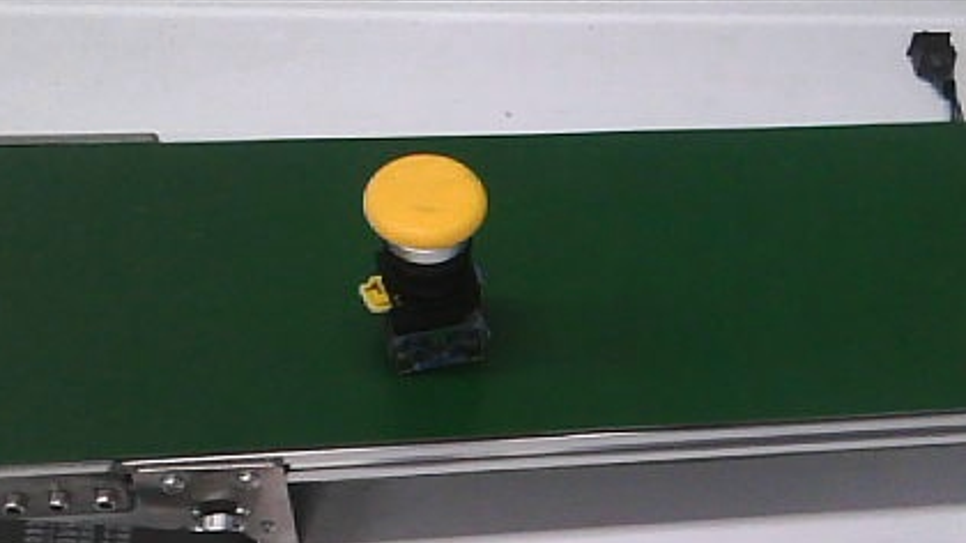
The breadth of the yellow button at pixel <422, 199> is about 1.5 inches.
